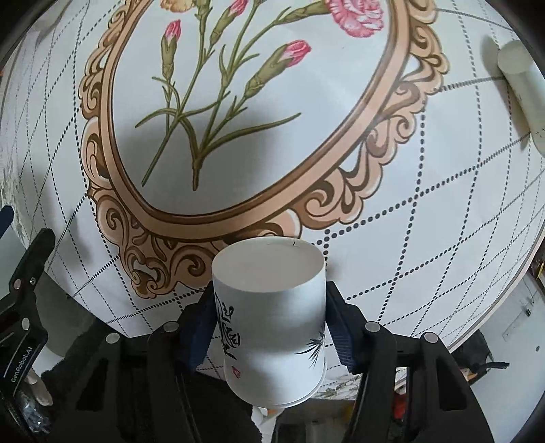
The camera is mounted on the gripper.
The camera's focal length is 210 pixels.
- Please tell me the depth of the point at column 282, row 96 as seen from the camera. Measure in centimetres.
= 9.0
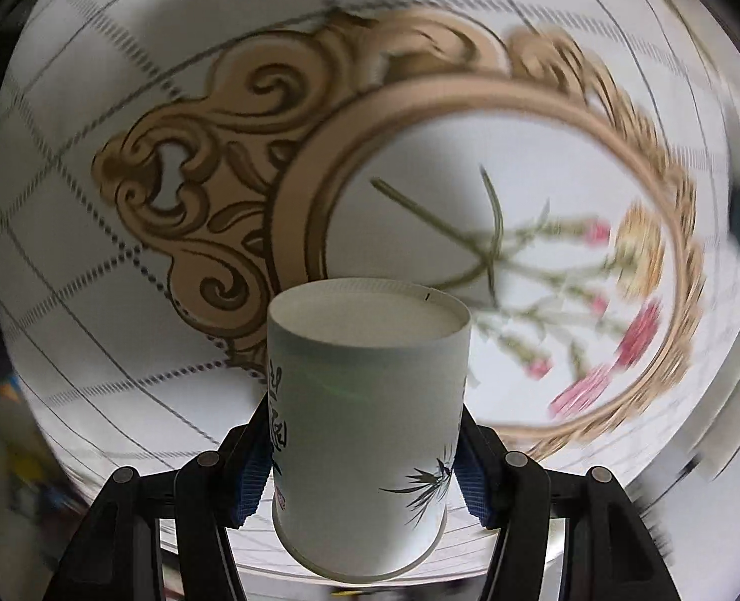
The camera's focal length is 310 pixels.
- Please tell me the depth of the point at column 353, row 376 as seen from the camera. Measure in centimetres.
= 6.4
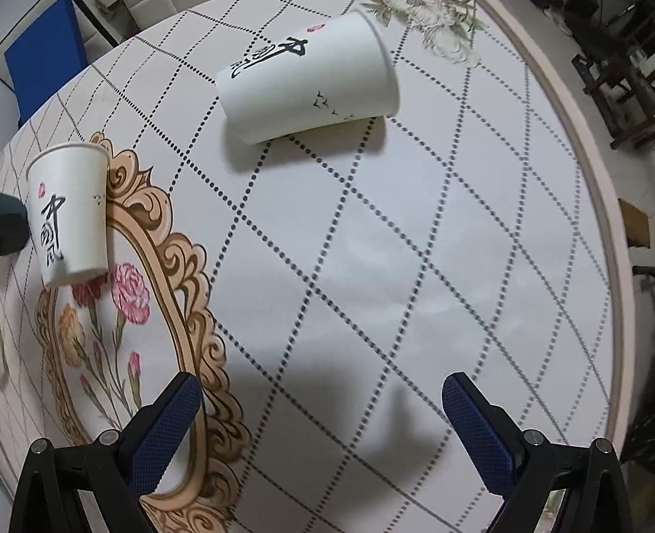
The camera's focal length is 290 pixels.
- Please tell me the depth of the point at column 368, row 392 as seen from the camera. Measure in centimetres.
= 21.3
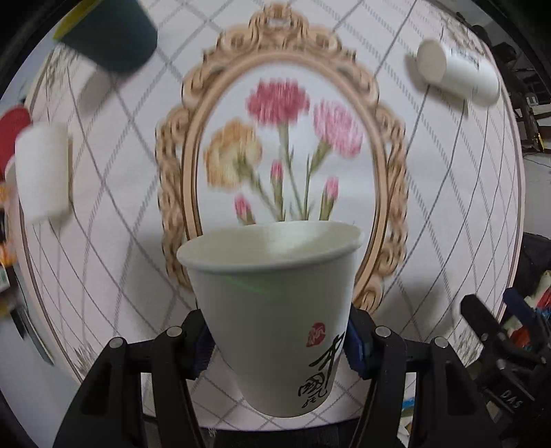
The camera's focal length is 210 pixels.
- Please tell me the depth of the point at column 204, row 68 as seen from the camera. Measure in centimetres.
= 13.1
